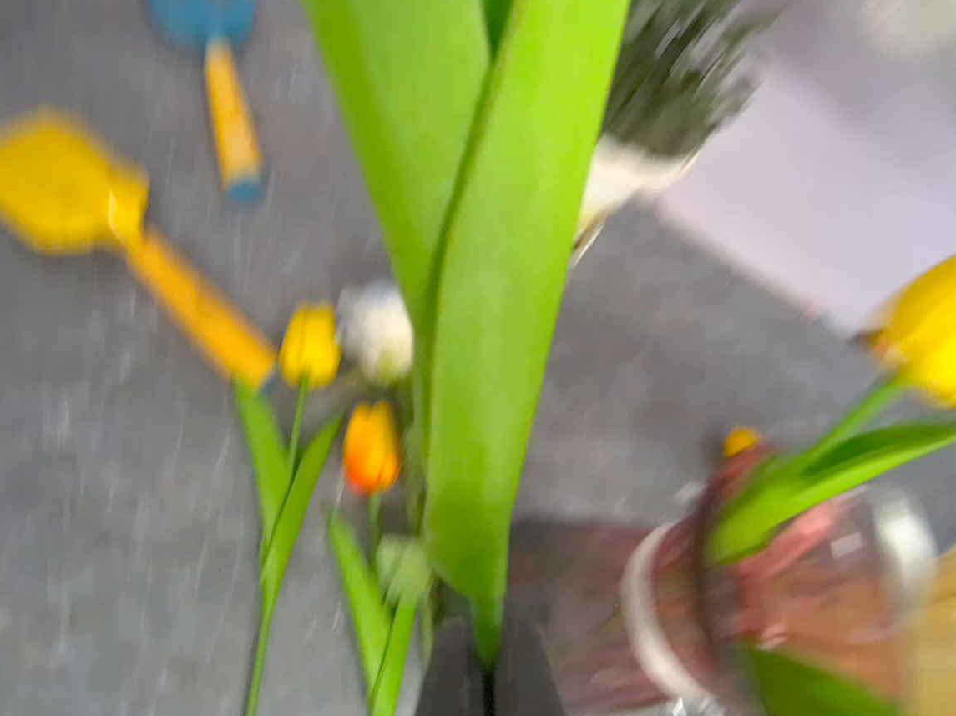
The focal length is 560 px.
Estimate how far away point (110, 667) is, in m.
0.27
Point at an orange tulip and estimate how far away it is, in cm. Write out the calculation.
Position in the image: (374, 433)
Endpoints: (371, 404), (371, 493)
Size in pixels = 493 - 404 = 89 px
Real size ≈ 5.0 cm
Depth = focal length × real size / size in pixels = 560 × 5.0 / 89 = 31.5 cm
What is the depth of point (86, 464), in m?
0.29
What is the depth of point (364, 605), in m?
0.31
